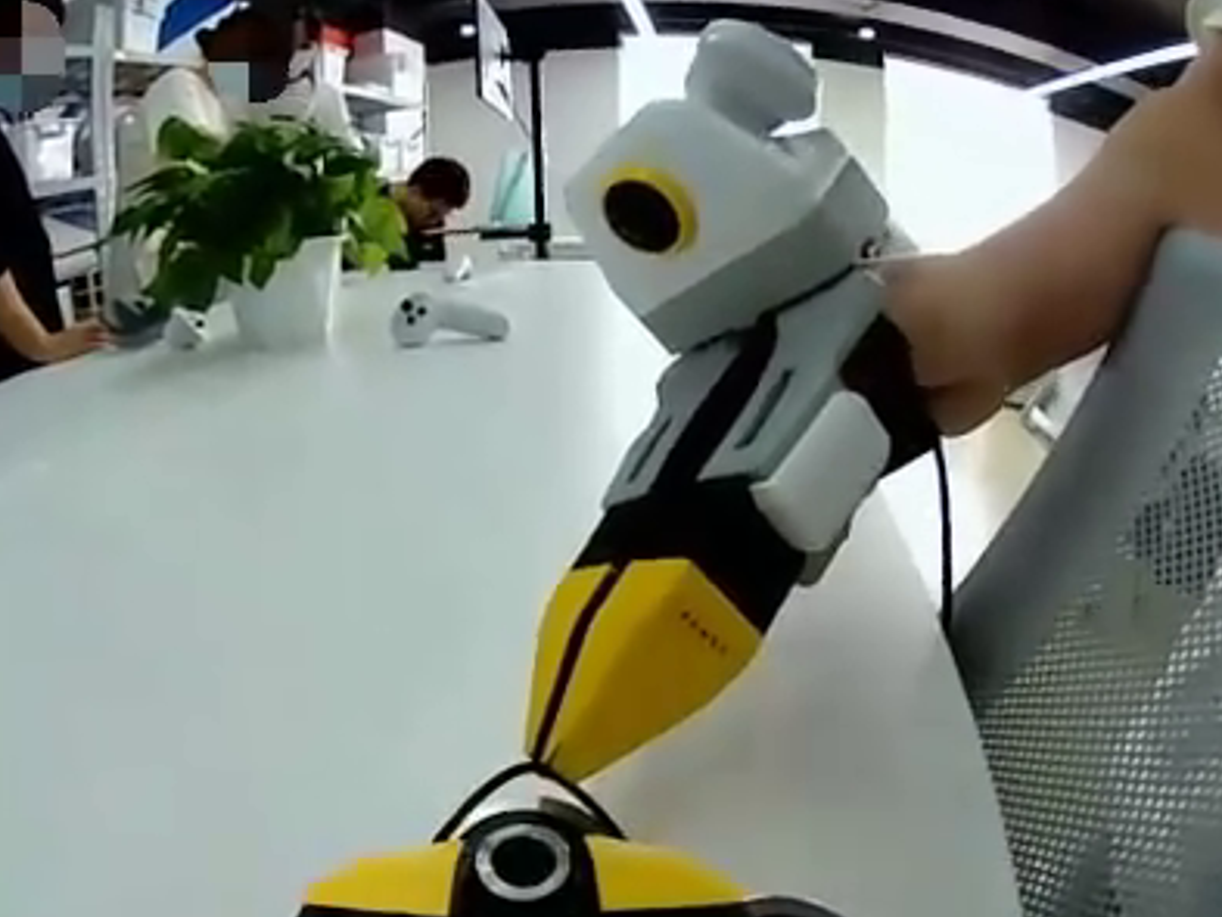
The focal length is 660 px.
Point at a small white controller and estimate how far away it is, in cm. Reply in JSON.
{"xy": [421, 315], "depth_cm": 66.0}
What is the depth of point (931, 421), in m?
0.188
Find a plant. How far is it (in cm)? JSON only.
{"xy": [228, 206], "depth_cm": 59.1}
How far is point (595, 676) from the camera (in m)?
0.126
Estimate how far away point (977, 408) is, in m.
0.183
